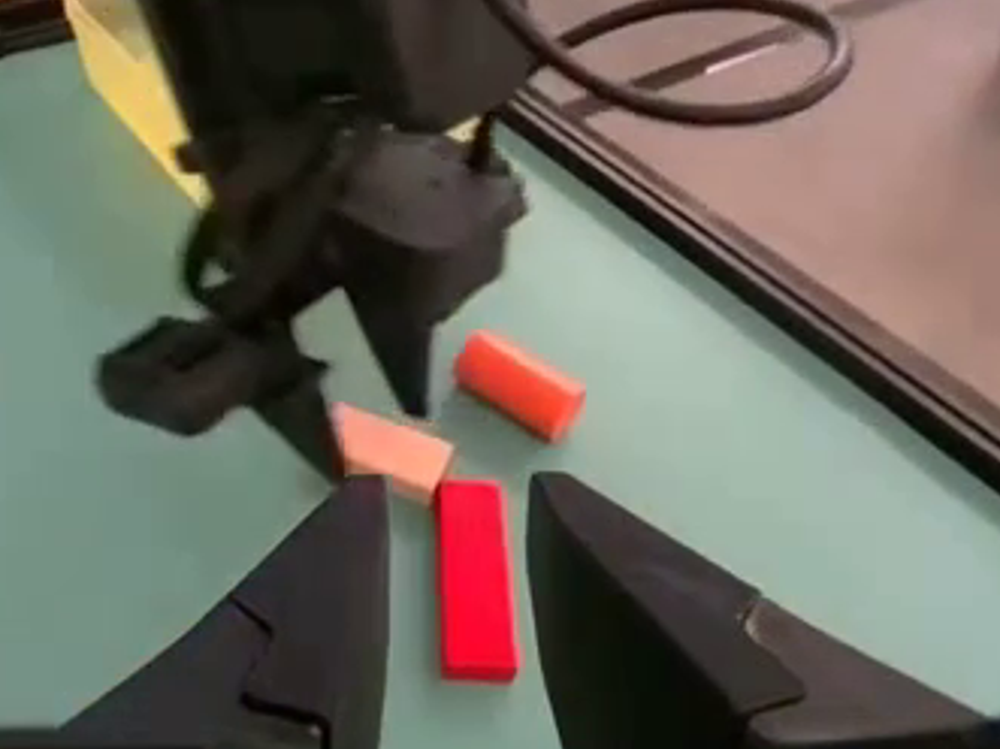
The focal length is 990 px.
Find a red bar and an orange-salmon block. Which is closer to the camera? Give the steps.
Red bar: at (469, 505), depth ≈ 43.8 cm
Orange-salmon block: at (503, 376), depth ≈ 48.7 cm
Compare the depths: 43.8 < 48.7
Answer: red bar
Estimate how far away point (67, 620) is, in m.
0.402
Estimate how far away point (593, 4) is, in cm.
282.7
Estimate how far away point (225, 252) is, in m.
0.345
